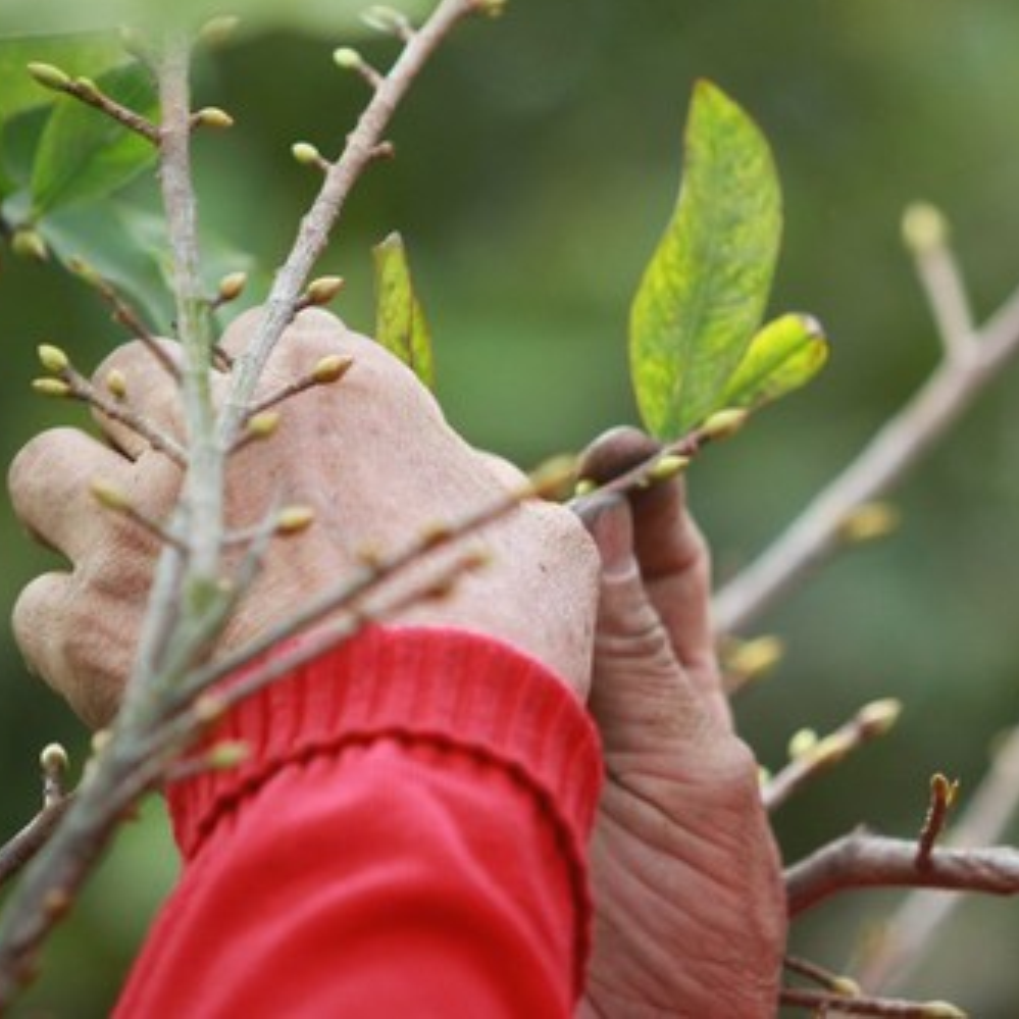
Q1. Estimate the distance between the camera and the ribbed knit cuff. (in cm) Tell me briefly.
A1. About 87.4 cm from the camera.

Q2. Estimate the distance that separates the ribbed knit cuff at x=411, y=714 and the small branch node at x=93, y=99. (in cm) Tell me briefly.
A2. I get 15.0 cm.

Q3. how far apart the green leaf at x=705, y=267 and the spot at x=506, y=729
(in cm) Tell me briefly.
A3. That's roughly 14.1 cm.

